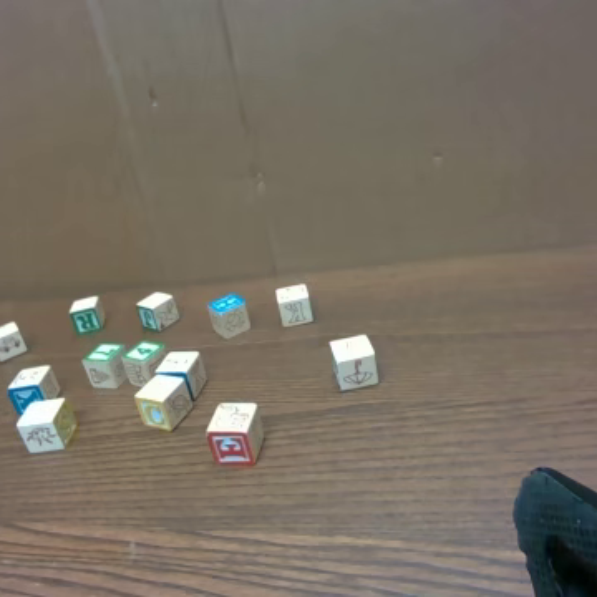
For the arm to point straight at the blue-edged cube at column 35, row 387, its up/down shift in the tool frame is 7.8 in down.
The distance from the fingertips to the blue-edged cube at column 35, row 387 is 16.9 in.
